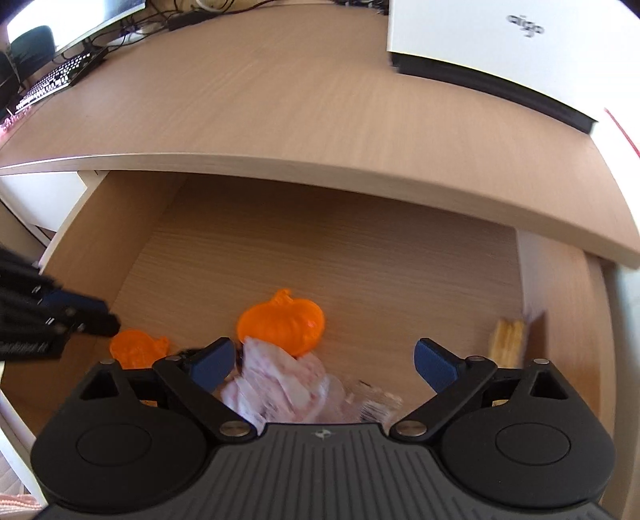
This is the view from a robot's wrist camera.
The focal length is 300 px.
Let me know the depth of point (230,292). Spell it out.
Two hundred thirty-four millimetres

Let me know the depth of point (479,498). Spell it out.
Thirty-four millimetres

Let me know the depth of point (433,437). Spell it out.
Fifty-four millimetres

Let me know the depth of point (143,114). Spell it out.
One hundred eighty-three millimetres

Let me know the depth of point (178,111). Spell it out.
One hundred seventy-three millimetres

